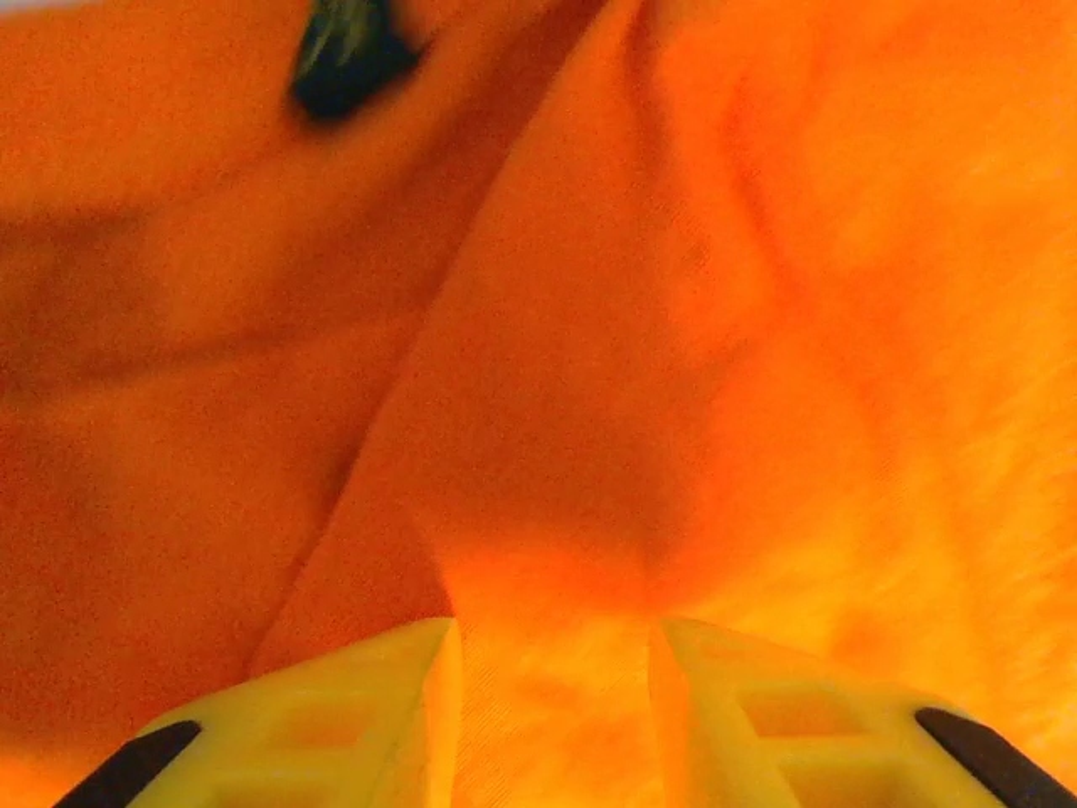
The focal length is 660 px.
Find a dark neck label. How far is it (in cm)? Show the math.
Position in the image: (345, 68)
Endpoints: (295, 61), (418, 61)
Apparent size = 418 − 295 = 123 px
Real size ≈ 1.5 cm
Depth = focal length × real size / apparent size = 660 × 1.5 / 123 = 8.0 cm
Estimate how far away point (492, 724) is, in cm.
10.1
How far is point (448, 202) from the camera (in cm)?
9.1
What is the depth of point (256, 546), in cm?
8.9
